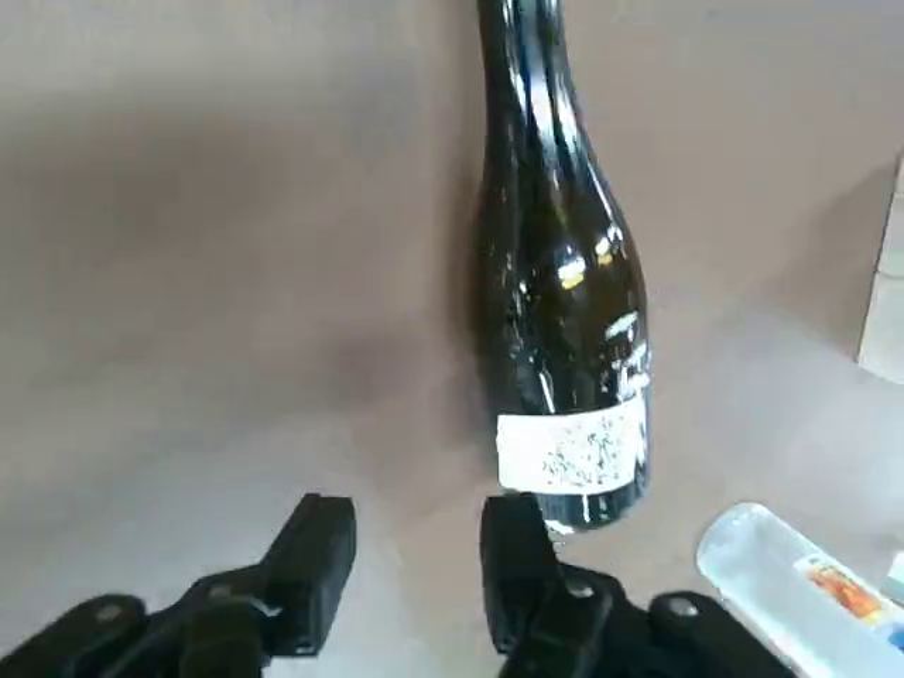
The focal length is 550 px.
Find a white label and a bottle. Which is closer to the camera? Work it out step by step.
White label: at (585, 452), depth: about 25.5 cm
Bottle: at (560, 297), depth: about 22.7 cm
Depths: 22.7 < 25.5
Closer: bottle
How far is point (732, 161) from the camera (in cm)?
33.0
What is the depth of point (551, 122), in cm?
20.7
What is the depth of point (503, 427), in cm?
27.1
